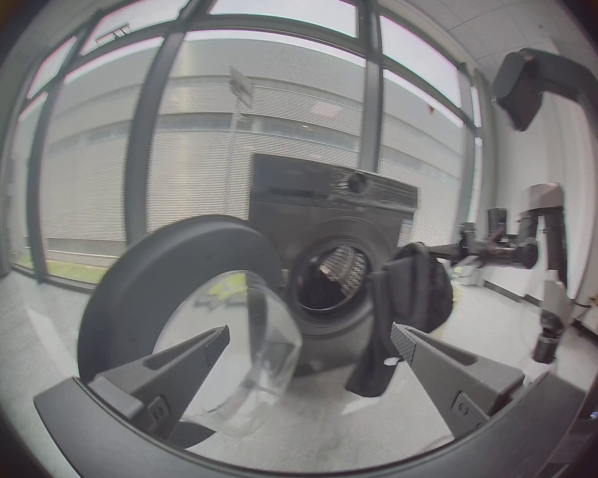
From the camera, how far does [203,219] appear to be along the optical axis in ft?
0.685

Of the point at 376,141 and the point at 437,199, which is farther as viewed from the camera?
the point at 437,199

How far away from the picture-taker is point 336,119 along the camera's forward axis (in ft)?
3.431

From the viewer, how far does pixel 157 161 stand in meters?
0.842

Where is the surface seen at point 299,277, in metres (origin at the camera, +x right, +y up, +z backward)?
(0.002, -0.113, -0.508)

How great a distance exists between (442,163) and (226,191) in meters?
1.992

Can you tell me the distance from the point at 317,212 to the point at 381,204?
212mm

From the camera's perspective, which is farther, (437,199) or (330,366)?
(437,199)

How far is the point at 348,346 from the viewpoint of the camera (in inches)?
25.39

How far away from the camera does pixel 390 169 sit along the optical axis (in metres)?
1.194

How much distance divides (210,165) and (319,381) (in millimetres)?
1270

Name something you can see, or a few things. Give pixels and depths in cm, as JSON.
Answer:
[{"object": "door", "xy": [174, 278], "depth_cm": 16.5}]

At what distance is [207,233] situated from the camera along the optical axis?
20.2 centimetres

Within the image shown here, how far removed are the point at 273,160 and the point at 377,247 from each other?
43.1 centimetres

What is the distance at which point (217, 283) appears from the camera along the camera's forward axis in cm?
23.4

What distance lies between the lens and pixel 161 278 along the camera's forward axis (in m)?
0.149

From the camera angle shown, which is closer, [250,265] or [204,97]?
[250,265]

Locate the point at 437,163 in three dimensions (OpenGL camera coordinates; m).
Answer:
(1.358, 0.760, -1.325)
